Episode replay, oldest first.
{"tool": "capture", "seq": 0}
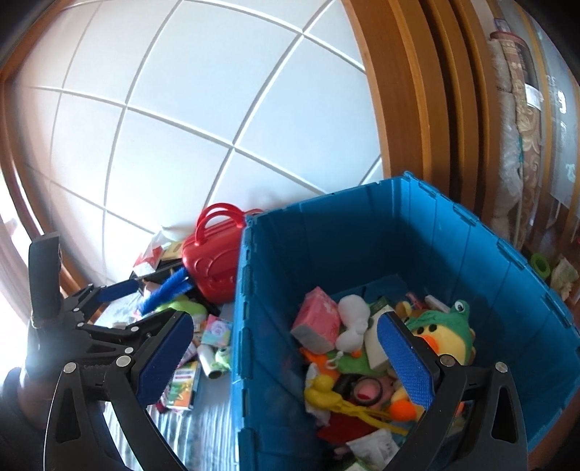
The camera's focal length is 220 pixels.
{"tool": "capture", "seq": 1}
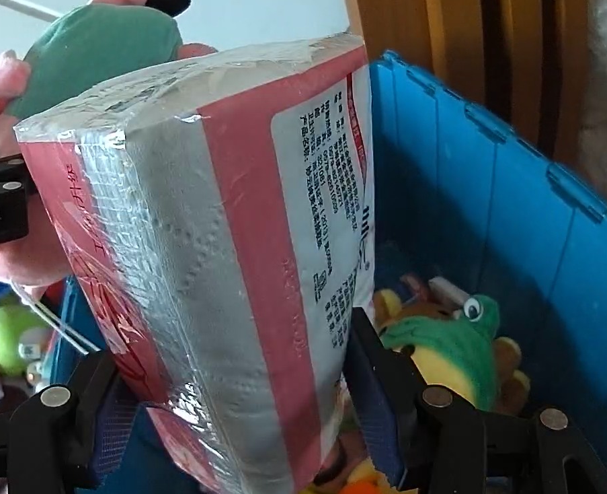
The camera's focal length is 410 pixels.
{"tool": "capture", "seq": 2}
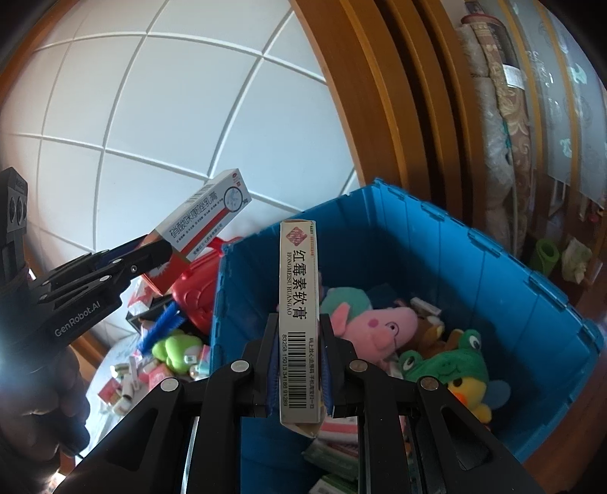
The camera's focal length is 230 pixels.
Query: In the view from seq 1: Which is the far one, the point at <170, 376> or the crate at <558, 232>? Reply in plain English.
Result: I'd go with the crate at <558, 232>.
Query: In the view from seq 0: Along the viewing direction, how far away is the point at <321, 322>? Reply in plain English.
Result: Depth: 36.5 cm.
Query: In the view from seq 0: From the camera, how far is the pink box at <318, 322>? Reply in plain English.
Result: Somewhere near 36.1 cm.
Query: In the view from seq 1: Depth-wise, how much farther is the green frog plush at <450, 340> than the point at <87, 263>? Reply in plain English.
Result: The green frog plush at <450, 340> sits 18.7 cm further back.
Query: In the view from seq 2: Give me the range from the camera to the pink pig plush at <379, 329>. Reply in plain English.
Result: That's 30.6 cm.
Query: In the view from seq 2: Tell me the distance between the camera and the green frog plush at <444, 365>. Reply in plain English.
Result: About 21.7 cm.
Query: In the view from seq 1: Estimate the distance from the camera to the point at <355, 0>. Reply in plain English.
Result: 49.5 cm, roughly.
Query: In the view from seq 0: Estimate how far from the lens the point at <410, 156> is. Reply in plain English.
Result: It's about 49.5 cm away.
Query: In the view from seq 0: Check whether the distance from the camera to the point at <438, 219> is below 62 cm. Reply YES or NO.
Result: YES
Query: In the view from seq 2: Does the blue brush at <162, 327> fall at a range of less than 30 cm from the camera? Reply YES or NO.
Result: NO
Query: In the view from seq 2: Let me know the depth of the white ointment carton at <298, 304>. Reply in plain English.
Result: Somewhere near 11.6 cm.
